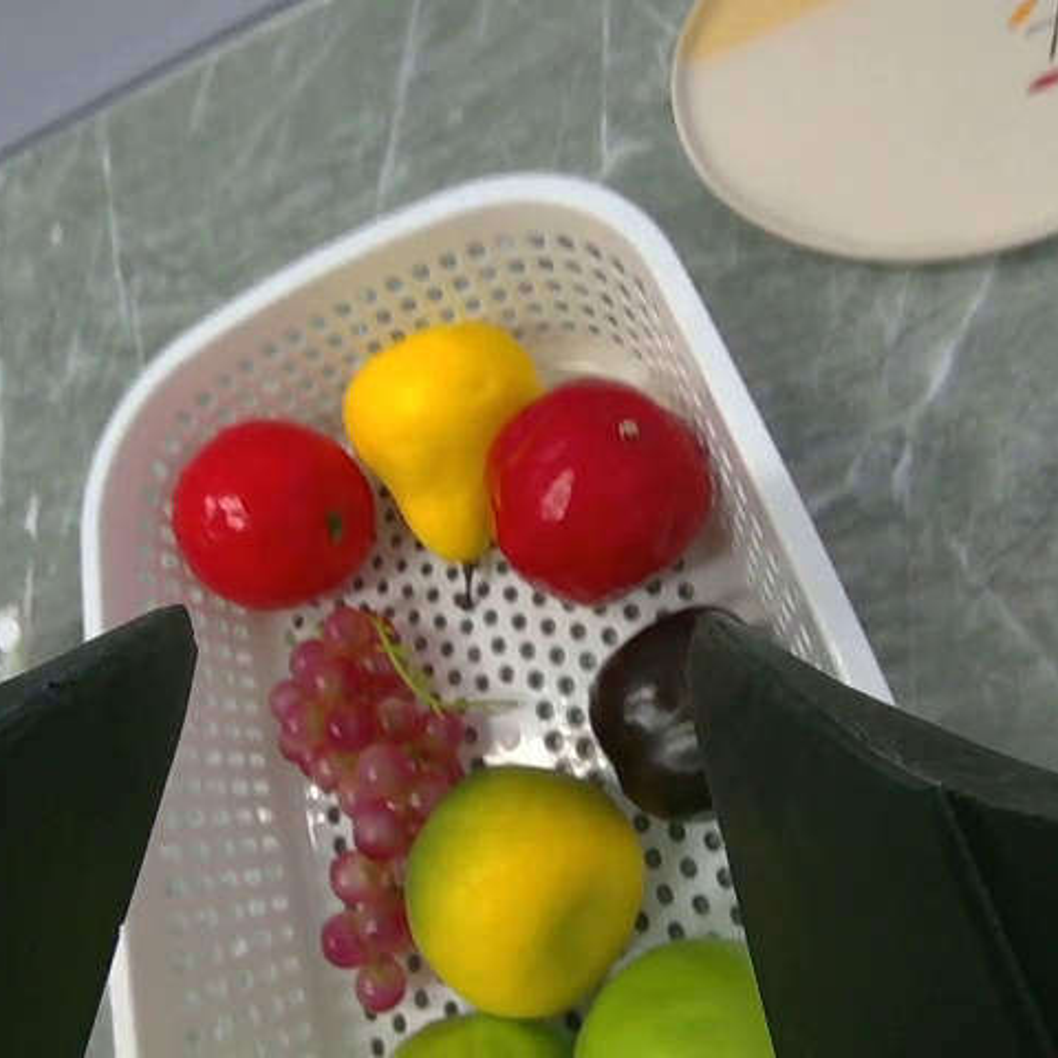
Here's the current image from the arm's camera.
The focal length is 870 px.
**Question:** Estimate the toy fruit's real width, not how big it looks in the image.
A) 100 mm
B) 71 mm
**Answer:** B

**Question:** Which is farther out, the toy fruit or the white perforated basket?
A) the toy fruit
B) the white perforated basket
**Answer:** B

